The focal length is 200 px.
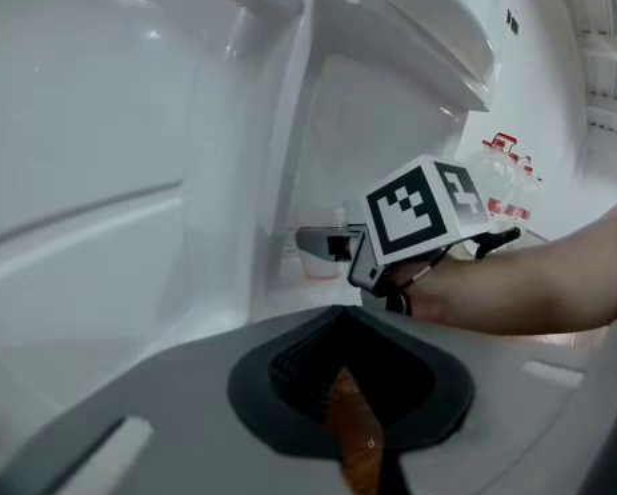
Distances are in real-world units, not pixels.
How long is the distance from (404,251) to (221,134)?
0.521 feet

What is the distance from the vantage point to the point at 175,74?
0.077 metres

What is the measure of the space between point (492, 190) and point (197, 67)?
1026 mm

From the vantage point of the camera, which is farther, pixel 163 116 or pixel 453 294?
pixel 453 294

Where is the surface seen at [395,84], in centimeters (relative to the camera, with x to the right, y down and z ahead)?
(10.1, -19.4, 17.7)

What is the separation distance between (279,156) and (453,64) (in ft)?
0.743

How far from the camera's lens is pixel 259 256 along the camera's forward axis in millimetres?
212

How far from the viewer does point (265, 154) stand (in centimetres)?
15.1

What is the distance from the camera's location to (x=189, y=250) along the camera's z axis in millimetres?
157

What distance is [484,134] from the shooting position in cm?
71.4

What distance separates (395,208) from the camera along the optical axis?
0.135 metres

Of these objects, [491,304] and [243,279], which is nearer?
[491,304]

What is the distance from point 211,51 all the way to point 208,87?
2.4 cm

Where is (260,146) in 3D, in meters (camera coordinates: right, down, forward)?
(-0.040, -0.080, 0.147)

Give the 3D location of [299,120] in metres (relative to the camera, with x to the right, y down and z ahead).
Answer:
(-0.012, -0.123, 0.172)

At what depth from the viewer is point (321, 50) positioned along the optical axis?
132mm

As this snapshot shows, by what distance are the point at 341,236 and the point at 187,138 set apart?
151mm

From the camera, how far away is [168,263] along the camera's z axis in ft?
0.459

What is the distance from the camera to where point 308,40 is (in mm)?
113

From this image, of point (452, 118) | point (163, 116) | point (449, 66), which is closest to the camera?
point (163, 116)

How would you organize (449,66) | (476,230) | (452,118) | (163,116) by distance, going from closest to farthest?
(163,116)
(476,230)
(449,66)
(452,118)

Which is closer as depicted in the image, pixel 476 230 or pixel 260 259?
pixel 476 230

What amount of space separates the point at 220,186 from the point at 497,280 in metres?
0.230
